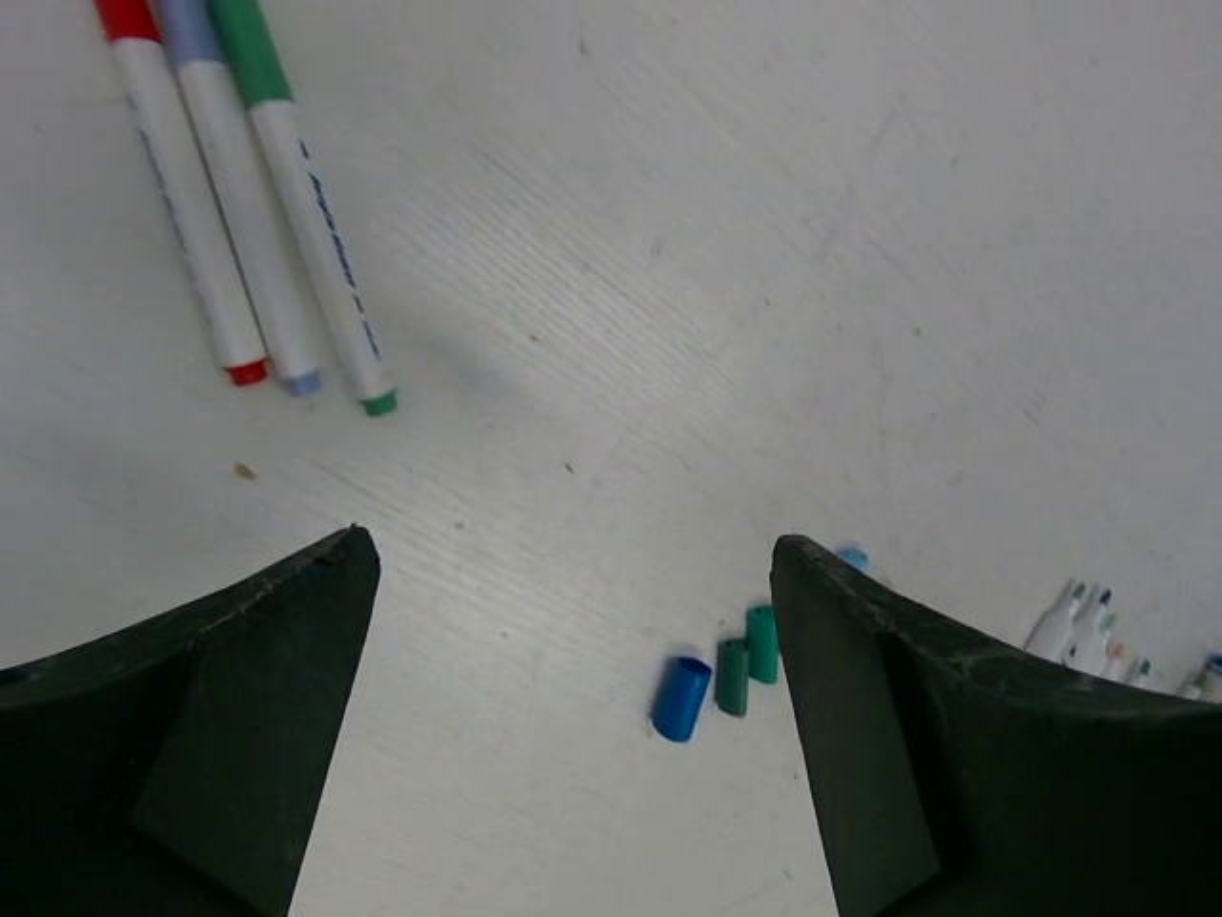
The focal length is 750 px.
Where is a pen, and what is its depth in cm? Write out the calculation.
Pixel: (163, 125)
Edge pixels: (163, 195), (206, 180)
Size in pixels = √((206 − 163)² + (195 − 180)²) = 46 px
Physical size ≈ 1.2 cm
Distance = focal length × physical size / size in pixels = 750 × 1.2 / 46 = 19.6 cm
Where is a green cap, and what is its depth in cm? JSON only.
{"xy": [243, 33], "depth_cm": 19.7}
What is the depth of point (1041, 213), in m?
0.292
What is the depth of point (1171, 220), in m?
0.310
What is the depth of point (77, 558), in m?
0.231
